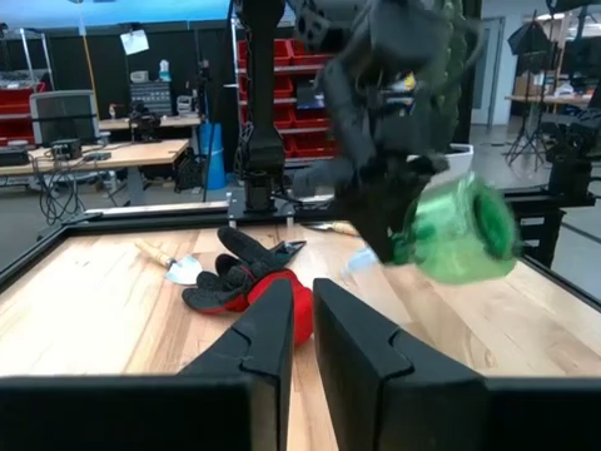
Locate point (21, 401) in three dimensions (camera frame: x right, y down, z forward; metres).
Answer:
(-0.024, 0.015, 0.033)

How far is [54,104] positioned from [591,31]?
17.975 ft

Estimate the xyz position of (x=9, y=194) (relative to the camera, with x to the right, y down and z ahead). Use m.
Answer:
(-3.431, -0.363, 4.483)

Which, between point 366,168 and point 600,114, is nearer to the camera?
point 366,168

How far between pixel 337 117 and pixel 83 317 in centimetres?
37.2

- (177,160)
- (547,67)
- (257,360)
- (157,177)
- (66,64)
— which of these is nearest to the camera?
(257,360)

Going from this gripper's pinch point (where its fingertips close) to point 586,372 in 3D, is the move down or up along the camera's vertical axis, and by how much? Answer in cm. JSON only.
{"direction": "down", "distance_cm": 10.9}

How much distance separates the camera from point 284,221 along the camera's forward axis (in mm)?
767

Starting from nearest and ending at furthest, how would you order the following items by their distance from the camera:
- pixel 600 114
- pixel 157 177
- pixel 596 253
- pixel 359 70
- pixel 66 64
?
pixel 359 70 < pixel 600 114 < pixel 596 253 < pixel 157 177 < pixel 66 64

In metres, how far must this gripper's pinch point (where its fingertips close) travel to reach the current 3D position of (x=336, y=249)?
0.535

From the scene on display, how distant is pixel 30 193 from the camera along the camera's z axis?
452.5cm

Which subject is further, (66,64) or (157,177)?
(66,64)

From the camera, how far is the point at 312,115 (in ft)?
15.464

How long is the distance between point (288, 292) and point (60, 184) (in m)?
3.436

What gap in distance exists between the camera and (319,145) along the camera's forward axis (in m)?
4.796

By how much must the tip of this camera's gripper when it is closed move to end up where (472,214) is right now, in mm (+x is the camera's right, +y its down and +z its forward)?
(135, -28, 223)

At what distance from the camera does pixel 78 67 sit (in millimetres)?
4491

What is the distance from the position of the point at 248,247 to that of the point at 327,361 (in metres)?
0.375

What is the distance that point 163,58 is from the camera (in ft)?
15.128

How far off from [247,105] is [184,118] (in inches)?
162.55

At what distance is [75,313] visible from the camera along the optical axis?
18.55 inches

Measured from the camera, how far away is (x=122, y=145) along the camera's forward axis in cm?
244.8

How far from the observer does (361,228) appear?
1.313 feet

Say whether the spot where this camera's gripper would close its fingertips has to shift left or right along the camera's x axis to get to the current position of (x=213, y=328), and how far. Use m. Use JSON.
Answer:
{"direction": "left", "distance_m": 0.097}

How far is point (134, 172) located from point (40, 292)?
1.953 metres

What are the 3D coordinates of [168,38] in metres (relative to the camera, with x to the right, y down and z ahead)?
(-1.523, -2.155, 4.552)

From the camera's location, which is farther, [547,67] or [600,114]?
[547,67]
